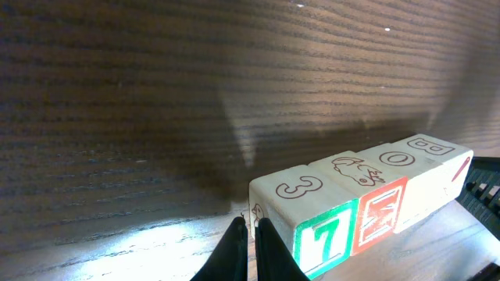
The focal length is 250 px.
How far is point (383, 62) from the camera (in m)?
0.12
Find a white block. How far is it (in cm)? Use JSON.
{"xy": [309, 208], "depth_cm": 8.6}
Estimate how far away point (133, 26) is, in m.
0.07
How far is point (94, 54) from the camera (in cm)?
6.4
